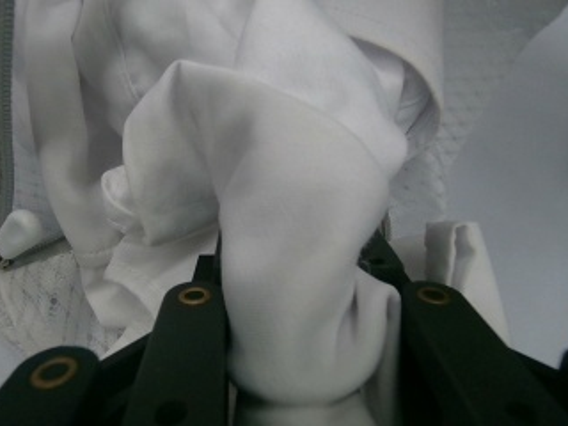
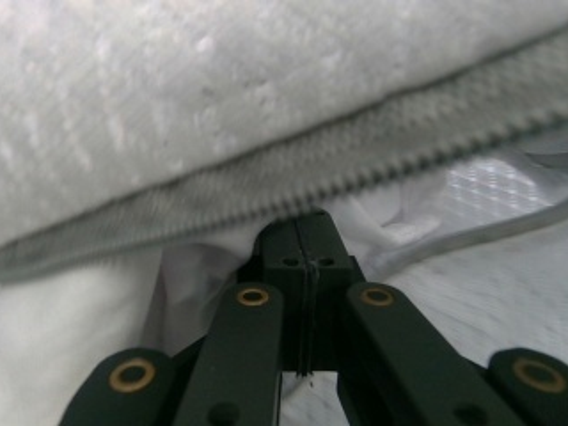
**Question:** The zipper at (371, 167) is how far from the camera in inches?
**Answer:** 2.8 in

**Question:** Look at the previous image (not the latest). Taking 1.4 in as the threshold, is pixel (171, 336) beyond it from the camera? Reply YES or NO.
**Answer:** YES

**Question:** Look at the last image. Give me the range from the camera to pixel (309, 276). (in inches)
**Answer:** 3.1 in

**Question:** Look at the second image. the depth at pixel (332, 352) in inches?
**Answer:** 3.3 in

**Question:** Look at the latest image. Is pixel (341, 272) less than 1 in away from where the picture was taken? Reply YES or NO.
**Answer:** NO

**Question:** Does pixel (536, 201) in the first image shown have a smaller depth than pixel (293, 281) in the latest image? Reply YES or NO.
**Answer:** NO

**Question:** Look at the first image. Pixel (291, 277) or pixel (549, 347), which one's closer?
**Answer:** pixel (291, 277)

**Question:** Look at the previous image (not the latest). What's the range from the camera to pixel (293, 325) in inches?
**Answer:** 2.7 in

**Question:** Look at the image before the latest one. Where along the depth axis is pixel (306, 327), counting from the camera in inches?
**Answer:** 2.7 in

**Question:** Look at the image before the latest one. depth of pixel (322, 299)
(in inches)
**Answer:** 2.7 in

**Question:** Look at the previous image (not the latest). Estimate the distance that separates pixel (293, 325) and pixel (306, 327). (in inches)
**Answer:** 0.1 in

